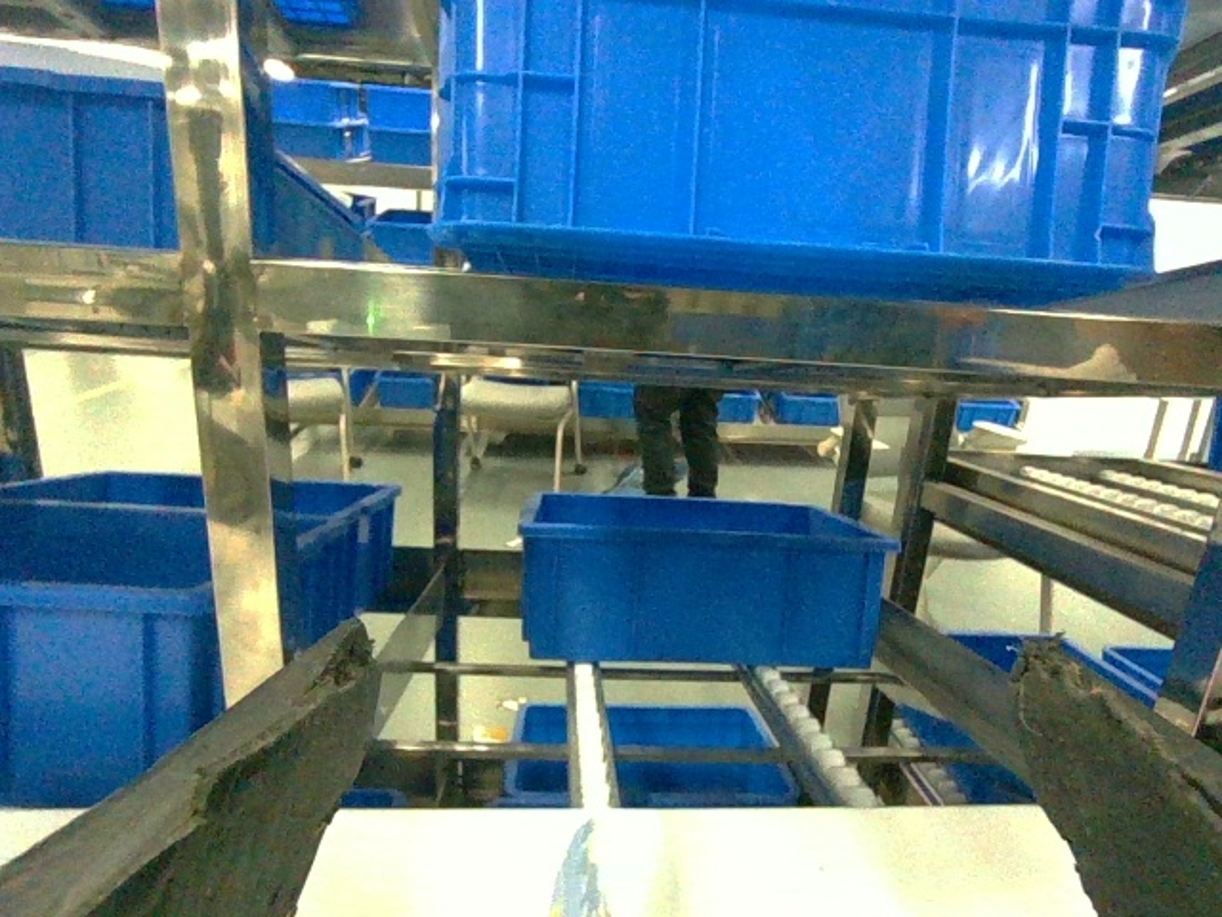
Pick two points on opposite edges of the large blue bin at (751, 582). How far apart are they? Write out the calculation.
True span ≈ 43.8 cm
Edges: (524, 575), (879, 587)
Span in pixels = √((879 - 524)² + (587 - 575)²) = 355 px
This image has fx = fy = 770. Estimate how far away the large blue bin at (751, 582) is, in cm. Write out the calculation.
Depth = focal length · true span / span in pixels = 770 · 43.8 / 355 = 95.0 cm
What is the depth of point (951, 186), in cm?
41.7
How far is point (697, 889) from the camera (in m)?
0.46
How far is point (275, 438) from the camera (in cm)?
43.9
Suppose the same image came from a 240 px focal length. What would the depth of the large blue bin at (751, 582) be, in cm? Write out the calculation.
Depth = focal length · true span / span in pixels = 240 · 43.8 / 355 = 29.6 cm
